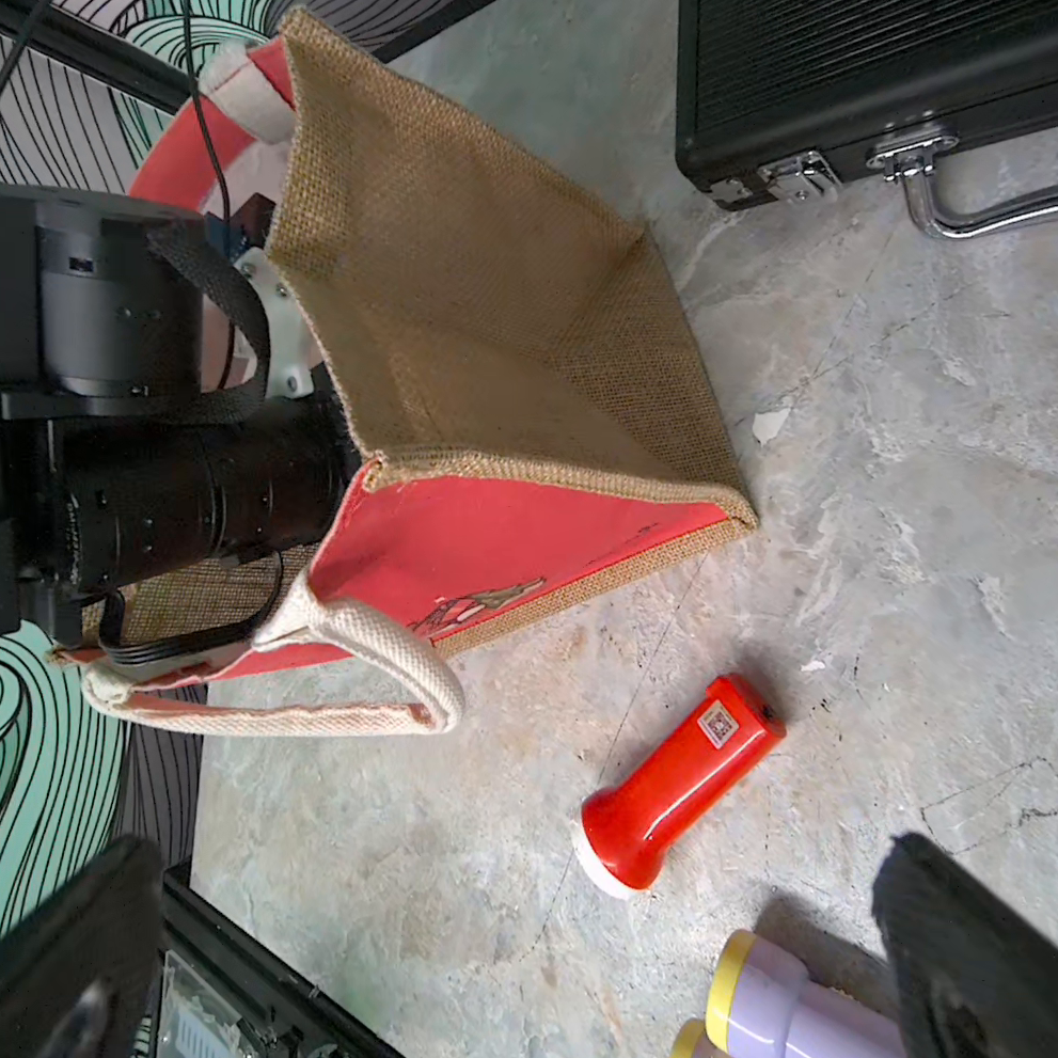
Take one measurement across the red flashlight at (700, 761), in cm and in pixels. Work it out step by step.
Physical size ≈ 11.7 cm
Endpoints: (588, 873), (763, 699)
Size in the image = sqrt((763 - 588)^2 + (873 - 699)^2) = 247 px
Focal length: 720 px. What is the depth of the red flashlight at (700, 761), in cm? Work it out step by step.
Distance from the camera = focal length * physical size / size in the image = 720 * 11.7 / 247 = 34.1 cm
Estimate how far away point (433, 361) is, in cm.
26.8
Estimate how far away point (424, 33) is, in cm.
62.2
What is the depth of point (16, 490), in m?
0.22
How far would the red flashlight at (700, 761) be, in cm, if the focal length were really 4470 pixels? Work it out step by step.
Distance from the camera = focal length * physical size / size in the image = 4470 * 11.7 / 247 = 211.7 cm
